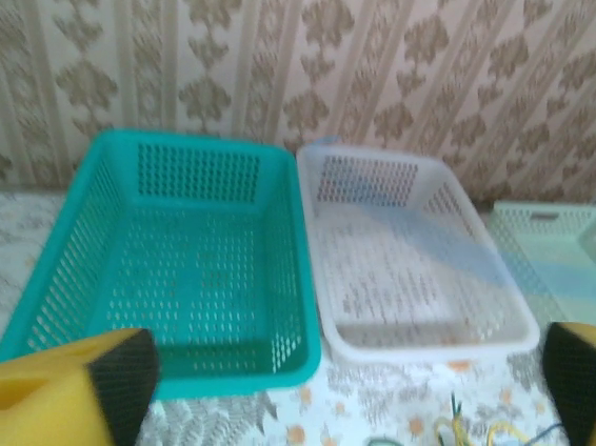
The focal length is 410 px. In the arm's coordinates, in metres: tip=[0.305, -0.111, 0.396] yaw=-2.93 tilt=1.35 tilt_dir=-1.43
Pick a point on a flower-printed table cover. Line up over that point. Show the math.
Flower-printed table cover: at (350, 404)
Spot straight below the gripper: below the image
Error right in the image ≈ 0.111 m
Error up in the image ≈ 0.157 m
Image right, in the arm's axes = (cos(yaw), sin(yaw)) = (cos(-2.93), sin(-2.93)) = (-0.978, -0.210)
Image up, in the arm's axes = (-sin(yaw), cos(yaw)) = (0.210, -0.978)
Move = error right * image right + error up * image up = 0.111 * (-0.978, -0.210) + 0.157 * (0.210, -0.978) = (-0.076, -0.177) m
New position = tip + move = (0.305, -0.111) + (-0.076, -0.177) = (0.229, -0.288) m
Length of the move = sqrt((-0.076)^2 + (-0.177)^2) = 0.193 m
Lined up to begin with (within 0.02 m)? 0.193 >= 0.02, so no
